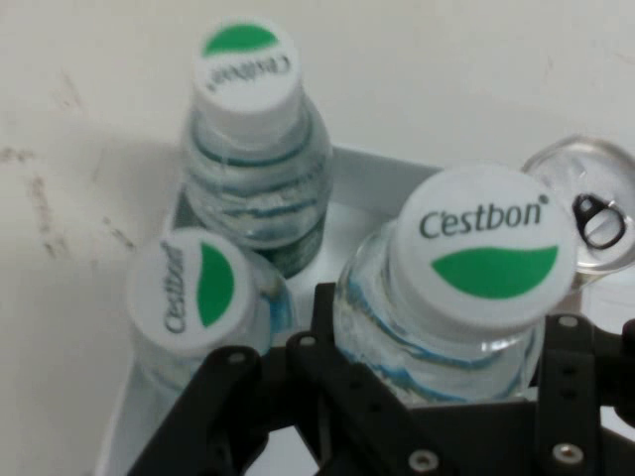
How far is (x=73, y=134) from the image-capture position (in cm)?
36.7

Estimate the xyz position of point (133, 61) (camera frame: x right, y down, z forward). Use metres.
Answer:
(-0.117, -0.112, 0.385)

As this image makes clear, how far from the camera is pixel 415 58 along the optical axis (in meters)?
0.401

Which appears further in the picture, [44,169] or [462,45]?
[462,45]

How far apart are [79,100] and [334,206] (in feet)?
0.561

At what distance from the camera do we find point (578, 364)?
0.123 meters

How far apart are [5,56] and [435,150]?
277 mm

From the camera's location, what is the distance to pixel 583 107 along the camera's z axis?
398mm

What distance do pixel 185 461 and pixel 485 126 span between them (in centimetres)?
33.3

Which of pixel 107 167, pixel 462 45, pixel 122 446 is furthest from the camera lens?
pixel 462 45

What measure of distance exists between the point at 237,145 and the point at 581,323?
108 mm

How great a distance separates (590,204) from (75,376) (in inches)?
10.61

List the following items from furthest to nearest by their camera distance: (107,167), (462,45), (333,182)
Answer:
(462,45) → (107,167) → (333,182)

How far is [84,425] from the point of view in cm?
32.2

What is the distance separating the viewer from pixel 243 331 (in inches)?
6.11

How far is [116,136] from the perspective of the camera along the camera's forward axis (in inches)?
14.53

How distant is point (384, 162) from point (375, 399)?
0.628 feet

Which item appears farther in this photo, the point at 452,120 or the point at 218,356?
the point at 452,120

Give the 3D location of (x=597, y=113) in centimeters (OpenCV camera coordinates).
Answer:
(18.4, -8.1, 39.8)

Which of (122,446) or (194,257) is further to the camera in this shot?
(122,446)

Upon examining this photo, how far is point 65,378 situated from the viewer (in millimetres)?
328

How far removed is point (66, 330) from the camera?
0.335 meters

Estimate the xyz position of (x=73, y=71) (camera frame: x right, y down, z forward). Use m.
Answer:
(-0.153, -0.104, 0.379)
